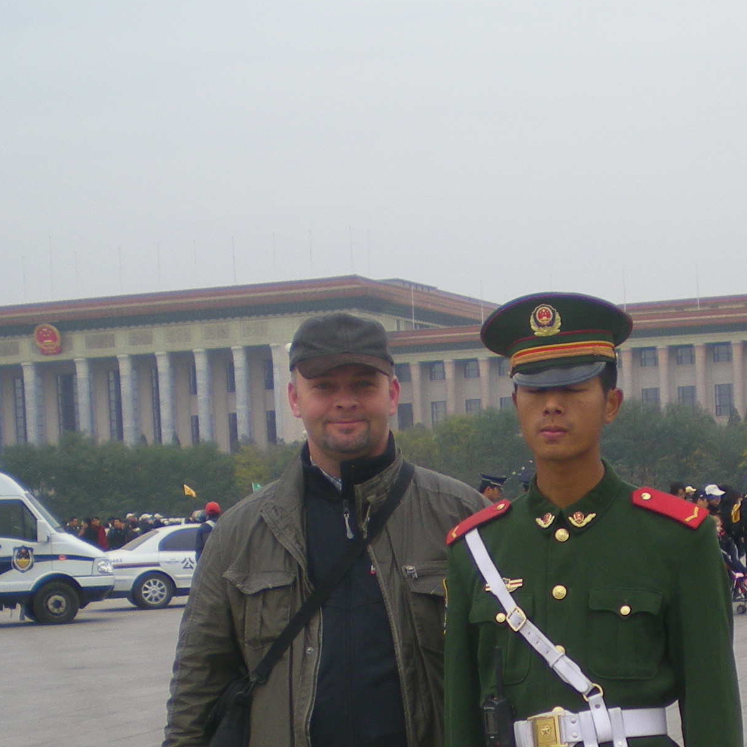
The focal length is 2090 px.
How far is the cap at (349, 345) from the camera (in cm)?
378.6
